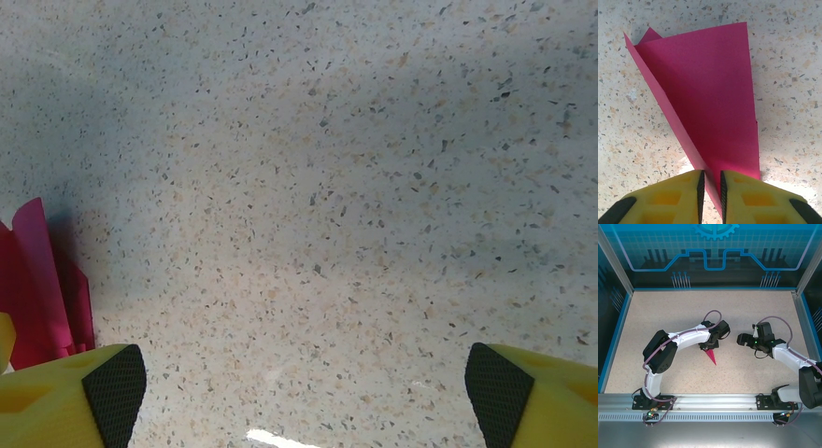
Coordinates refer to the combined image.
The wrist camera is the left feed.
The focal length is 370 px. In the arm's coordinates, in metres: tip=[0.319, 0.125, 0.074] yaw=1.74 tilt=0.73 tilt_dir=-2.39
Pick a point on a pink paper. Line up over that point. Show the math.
Pink paper: at (37, 290)
Going straight down, the gripper lands at: (375, 328)
Error right in the picture ≈ -0.217 m
Error up in the picture ≈ 0.014 m
Picture right, in the arm's axes = (cos(yaw), sin(yaw)) = (cos(1.74), sin(1.74)) = (-0.168, 0.986)
Picture up, in the arm's axes = (-sin(yaw), cos(yaw)) = (-0.986, -0.168)
Move = error right × picture right + error up × picture up = -0.217 × (-0.168, 0.986) + 0.014 × (-0.986, -0.168) = (0.023, -0.216) m
New position = tip + move = (0.319, 0.125) + (0.023, -0.216) = (0.342, -0.091) m
Distance to move = √(0.023² + (-0.216)²) = 0.217 m
Already lined up (within 0.02 m)? 0.217 ≥ 0.02, so no
